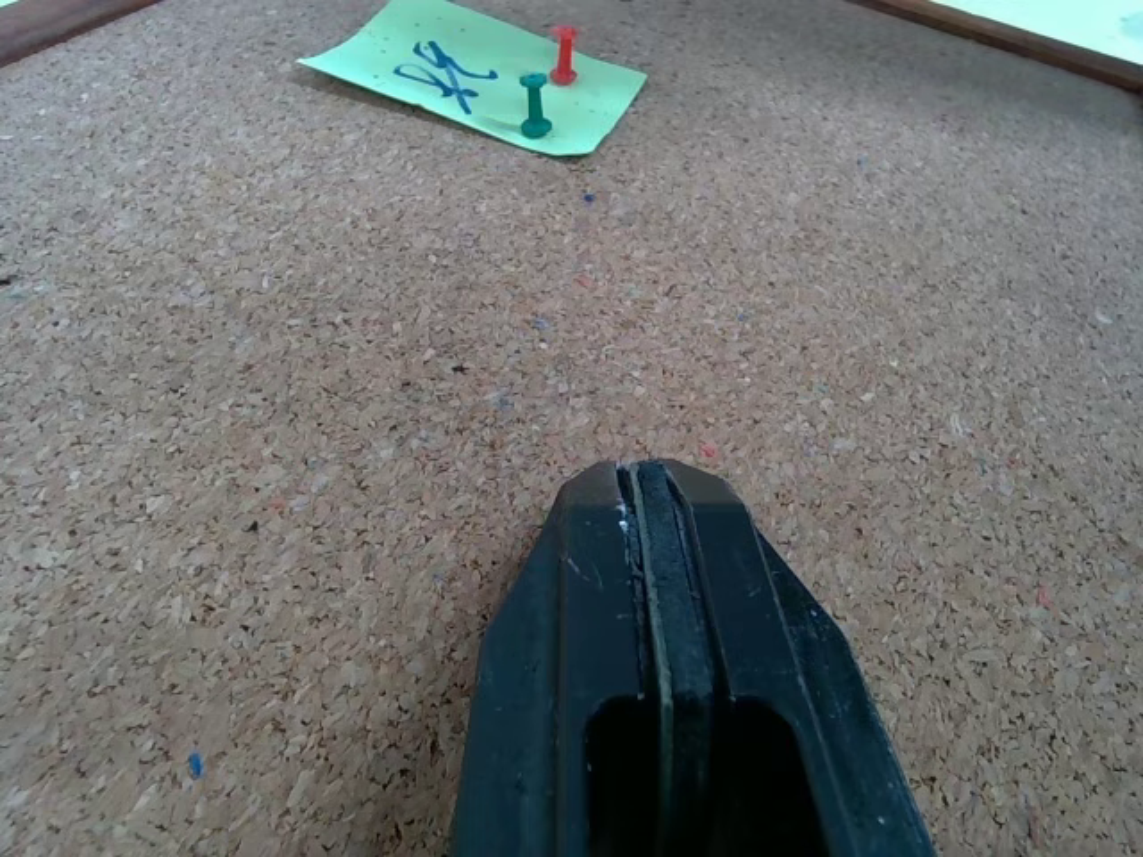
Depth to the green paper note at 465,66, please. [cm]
18.1
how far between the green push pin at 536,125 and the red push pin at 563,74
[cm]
3.1
